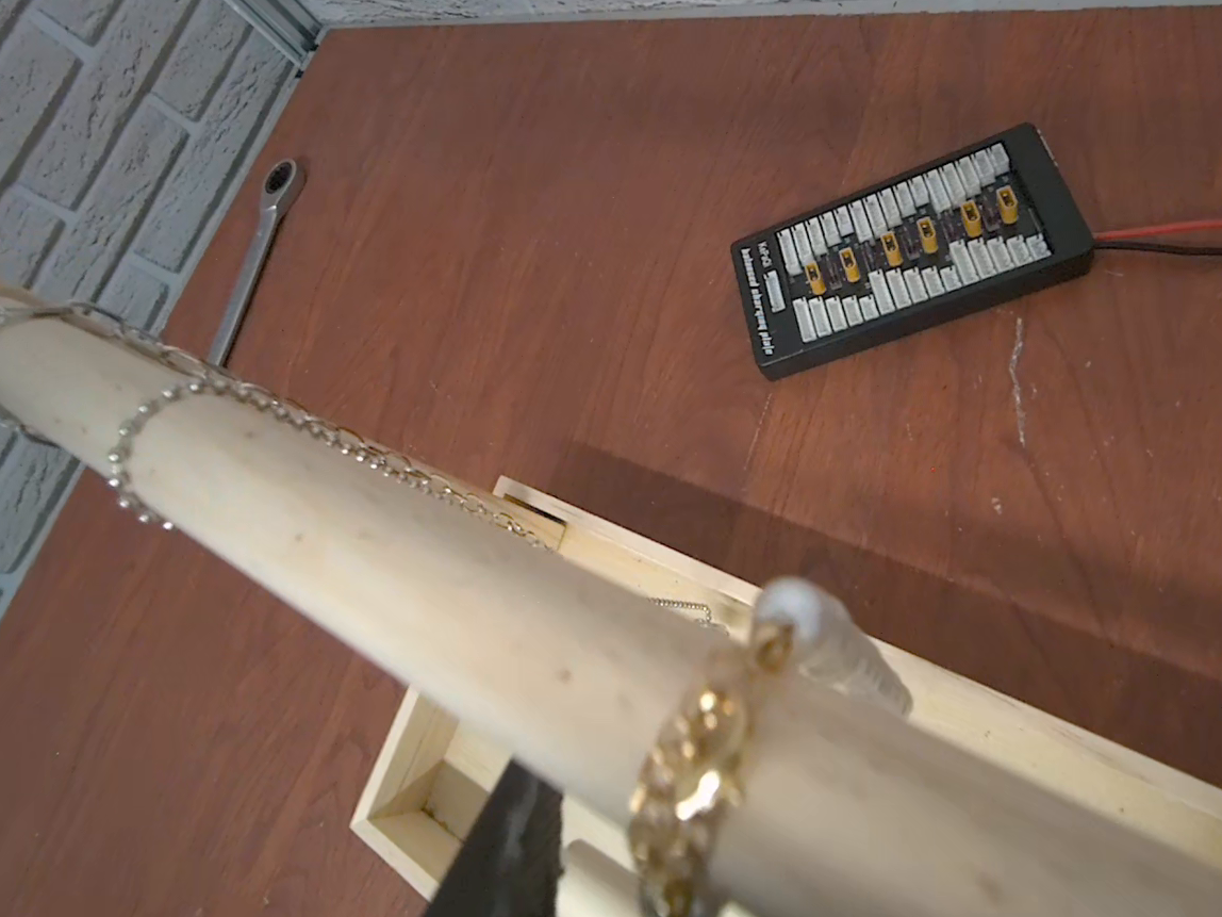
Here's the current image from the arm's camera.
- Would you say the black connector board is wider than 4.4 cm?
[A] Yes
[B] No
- A
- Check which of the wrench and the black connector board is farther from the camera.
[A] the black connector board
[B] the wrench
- B
